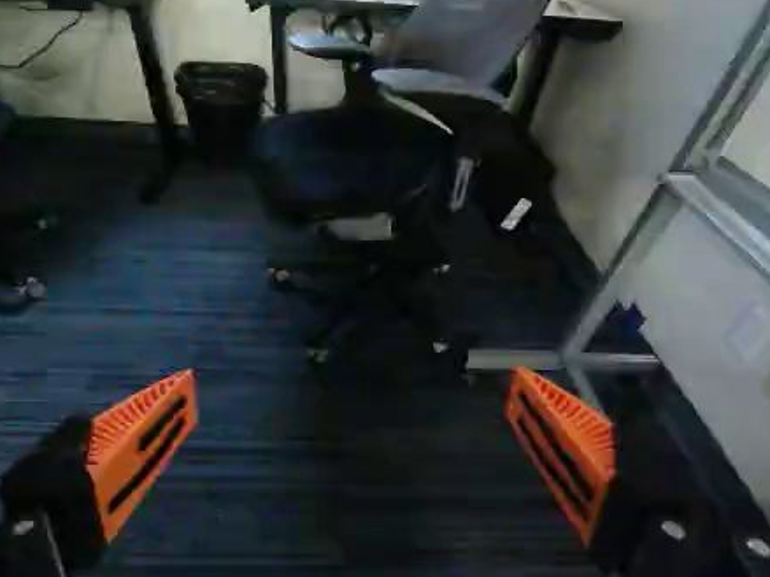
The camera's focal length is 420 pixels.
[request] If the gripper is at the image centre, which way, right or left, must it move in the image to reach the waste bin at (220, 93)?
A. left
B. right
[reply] A
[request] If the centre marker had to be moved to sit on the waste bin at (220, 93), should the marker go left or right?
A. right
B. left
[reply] B
